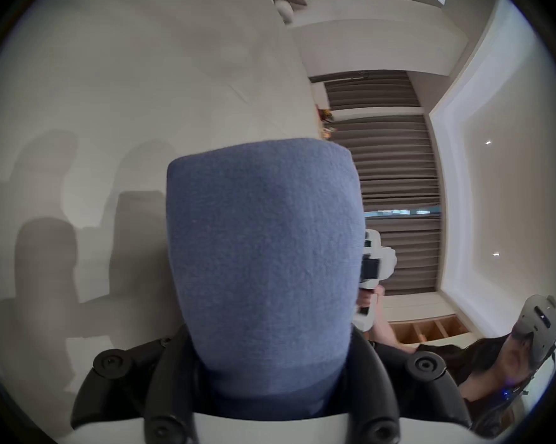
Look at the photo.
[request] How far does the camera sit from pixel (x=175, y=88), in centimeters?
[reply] 12.8 centimeters
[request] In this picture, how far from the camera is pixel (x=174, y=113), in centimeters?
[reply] 13.3 centimeters
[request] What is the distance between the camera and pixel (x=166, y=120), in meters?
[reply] 0.127 meters
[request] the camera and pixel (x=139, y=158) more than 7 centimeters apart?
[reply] yep
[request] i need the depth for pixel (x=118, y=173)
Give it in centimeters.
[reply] 9.3 centimeters
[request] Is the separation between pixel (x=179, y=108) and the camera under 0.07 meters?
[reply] nope
